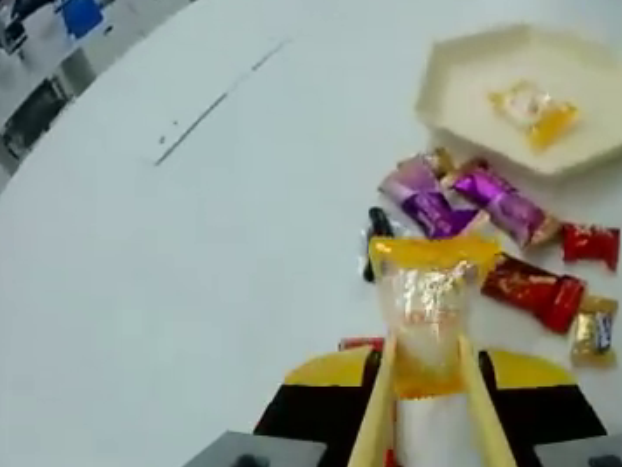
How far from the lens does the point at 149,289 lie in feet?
0.999

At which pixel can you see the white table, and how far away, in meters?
(152, 301), 0.296 meters

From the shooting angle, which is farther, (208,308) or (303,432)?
(208,308)

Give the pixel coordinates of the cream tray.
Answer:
(598, 128)

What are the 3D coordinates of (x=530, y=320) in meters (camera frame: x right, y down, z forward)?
(0.122, 0.054, 0.181)

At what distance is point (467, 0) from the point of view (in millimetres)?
425

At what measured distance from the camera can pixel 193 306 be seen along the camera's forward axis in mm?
277

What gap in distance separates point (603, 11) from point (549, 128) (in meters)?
0.331

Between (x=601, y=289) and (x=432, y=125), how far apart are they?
6.65 inches

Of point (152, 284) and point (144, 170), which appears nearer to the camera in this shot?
point (152, 284)

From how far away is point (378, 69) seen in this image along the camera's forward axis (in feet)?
1.227

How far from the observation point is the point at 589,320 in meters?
0.158

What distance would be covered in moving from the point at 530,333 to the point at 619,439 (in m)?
0.149

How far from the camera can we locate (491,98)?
0.882ft

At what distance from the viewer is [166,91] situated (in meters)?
0.535

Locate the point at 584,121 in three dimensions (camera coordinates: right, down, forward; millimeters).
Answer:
(224, -92, 235)

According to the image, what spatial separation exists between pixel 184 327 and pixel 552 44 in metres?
0.431

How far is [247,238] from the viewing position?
295mm

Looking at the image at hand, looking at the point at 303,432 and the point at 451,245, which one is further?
the point at 451,245
